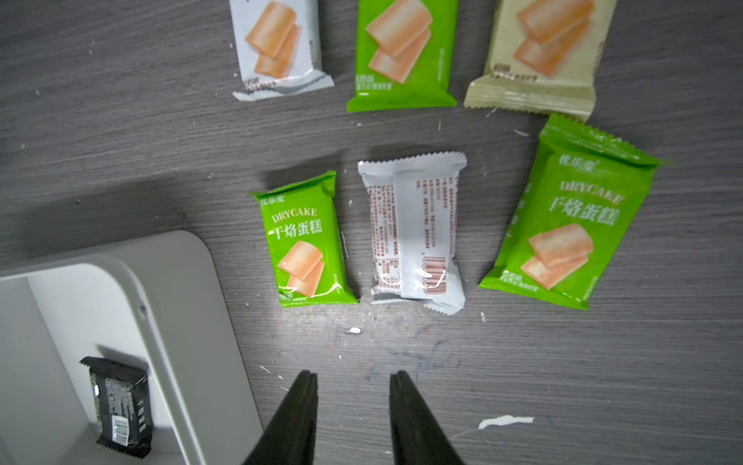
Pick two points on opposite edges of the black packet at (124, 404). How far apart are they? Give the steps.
Physical size ≈ 4.4 cm
Endpoints: (96, 411), (149, 400)
Size in the image = √((149 − 96)² + (411 − 400)²) = 54 px
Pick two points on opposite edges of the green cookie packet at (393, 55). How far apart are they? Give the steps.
Physical size ≈ 4.4 cm
Endpoints: (356, 55), (451, 55)
Size in the image = 451 − 356 = 95 px
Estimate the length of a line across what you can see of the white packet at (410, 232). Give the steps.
Physical size ≈ 7.3 cm
Endpoints: (410, 299), (412, 157)
Size in the image = √((412 − 410)² + (299 − 157)²) = 142 px
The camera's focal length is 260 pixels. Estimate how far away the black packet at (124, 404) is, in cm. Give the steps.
Distance from the camera = focal length × physical size / size in the image = 260 × 4.4 / 54 = 21.2 cm
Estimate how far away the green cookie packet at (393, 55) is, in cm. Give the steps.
Distance from the camera = focal length × physical size / size in the image = 260 × 4.4 / 95 = 12.0 cm
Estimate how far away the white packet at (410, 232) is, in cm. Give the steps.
Distance from the camera = focal length × physical size / size in the image = 260 × 7.3 / 142 = 13.4 cm
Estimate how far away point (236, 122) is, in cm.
16.0
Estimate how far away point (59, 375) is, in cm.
22.2
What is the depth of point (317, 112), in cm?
15.0
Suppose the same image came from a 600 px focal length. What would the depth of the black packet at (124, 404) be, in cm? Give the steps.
Distance from the camera = focal length × physical size / size in the image = 600 × 4.4 / 54 = 48.9 cm
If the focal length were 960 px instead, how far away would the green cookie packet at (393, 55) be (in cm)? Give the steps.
Distance from the camera = focal length × physical size / size in the image = 960 × 4.4 / 95 = 44.5 cm
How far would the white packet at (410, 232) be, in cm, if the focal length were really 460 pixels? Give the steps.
Distance from the camera = focal length × physical size / size in the image = 460 × 7.3 / 142 = 23.6 cm
